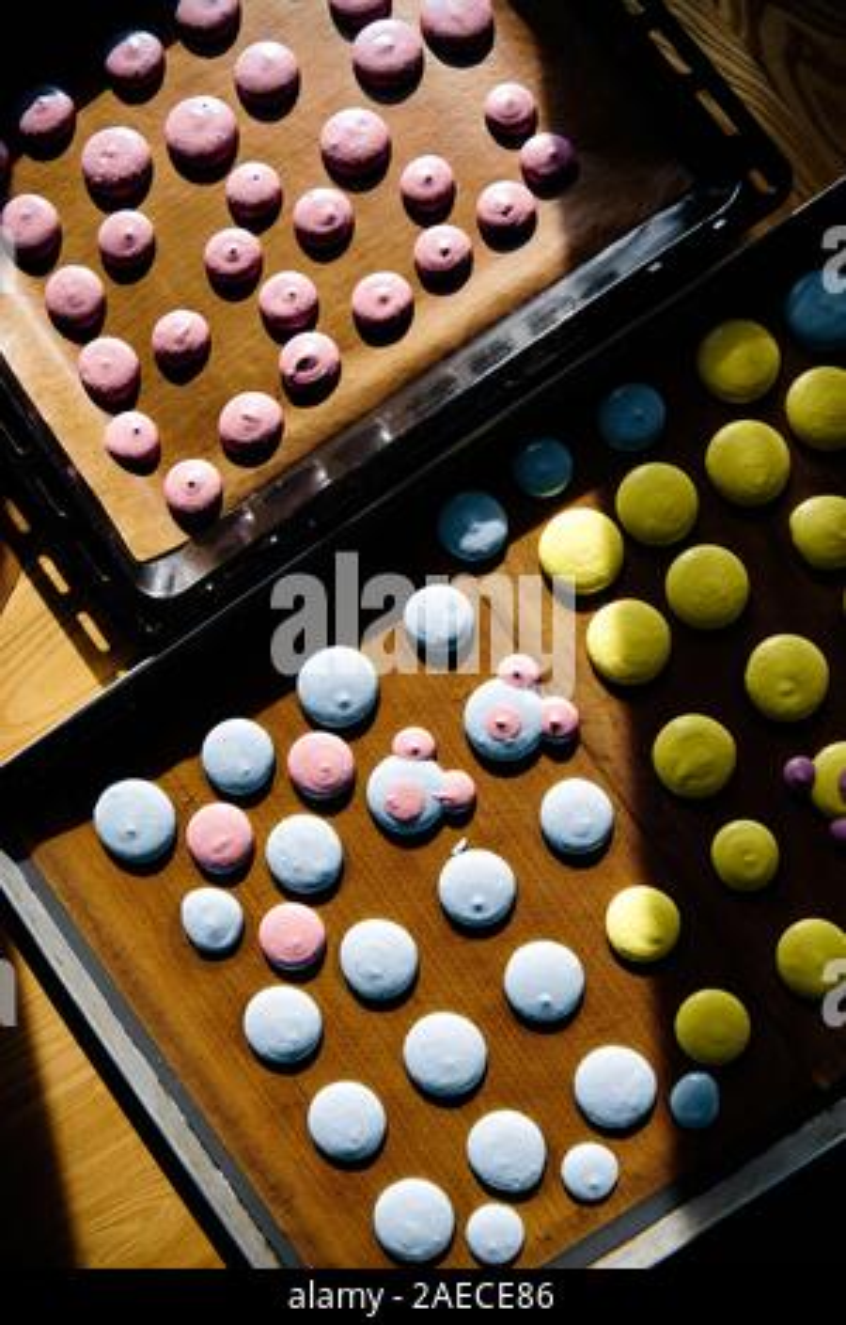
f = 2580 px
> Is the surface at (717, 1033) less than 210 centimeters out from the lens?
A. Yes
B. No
A.
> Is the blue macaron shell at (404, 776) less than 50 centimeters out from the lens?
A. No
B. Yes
A.
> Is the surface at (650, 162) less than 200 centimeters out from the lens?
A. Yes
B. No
A.
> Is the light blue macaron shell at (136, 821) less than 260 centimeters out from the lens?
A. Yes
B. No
A.
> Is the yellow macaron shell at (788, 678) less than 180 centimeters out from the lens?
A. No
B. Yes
B.
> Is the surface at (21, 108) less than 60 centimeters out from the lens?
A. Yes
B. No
B.
